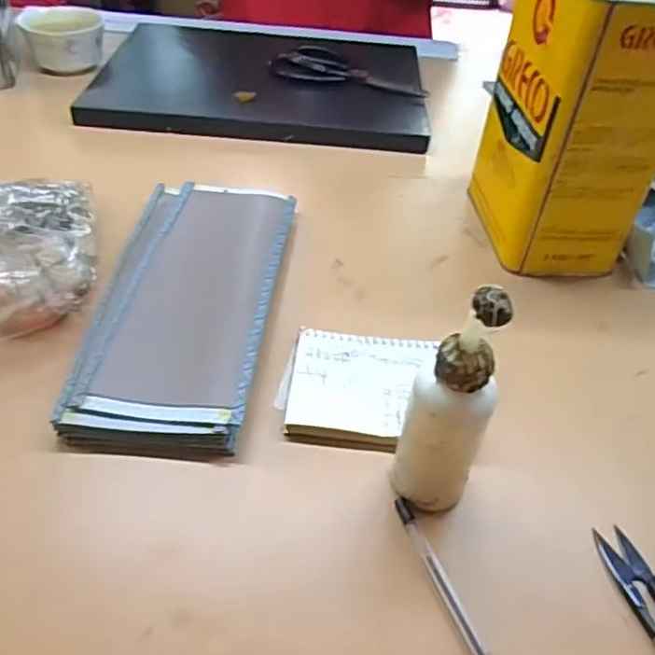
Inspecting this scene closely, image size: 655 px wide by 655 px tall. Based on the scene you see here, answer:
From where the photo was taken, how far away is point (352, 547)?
372mm

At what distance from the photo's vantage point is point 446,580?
354 mm

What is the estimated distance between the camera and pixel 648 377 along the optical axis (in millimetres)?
501

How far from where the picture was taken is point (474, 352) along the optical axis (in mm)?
318

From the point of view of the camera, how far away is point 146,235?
1.762ft

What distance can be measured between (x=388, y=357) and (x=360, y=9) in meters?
0.79

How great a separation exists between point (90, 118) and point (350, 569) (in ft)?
1.88

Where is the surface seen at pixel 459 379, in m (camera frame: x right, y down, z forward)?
(0.066, 0.026, 0.321)

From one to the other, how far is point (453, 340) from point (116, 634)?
0.23 metres

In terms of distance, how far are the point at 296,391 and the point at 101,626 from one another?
0.18 meters

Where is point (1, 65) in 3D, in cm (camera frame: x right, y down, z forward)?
(-38.7, -31.1, 75.7)

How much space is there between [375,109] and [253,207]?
0.25 m

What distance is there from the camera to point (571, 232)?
537 mm

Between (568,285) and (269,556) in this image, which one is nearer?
(269,556)

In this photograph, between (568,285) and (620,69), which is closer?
(620,69)

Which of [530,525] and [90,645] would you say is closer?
[90,645]

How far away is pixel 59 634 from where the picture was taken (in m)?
0.33

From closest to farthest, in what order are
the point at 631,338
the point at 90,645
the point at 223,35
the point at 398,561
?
the point at 90,645 → the point at 398,561 → the point at 631,338 → the point at 223,35

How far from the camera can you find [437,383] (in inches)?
13.15

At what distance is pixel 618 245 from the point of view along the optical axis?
1.847 ft

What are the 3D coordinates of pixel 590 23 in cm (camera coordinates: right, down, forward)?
(18.0, -20.8, 43.7)

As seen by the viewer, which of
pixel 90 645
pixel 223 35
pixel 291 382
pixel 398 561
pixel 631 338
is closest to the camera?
pixel 90 645

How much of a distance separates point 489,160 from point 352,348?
25.9 cm
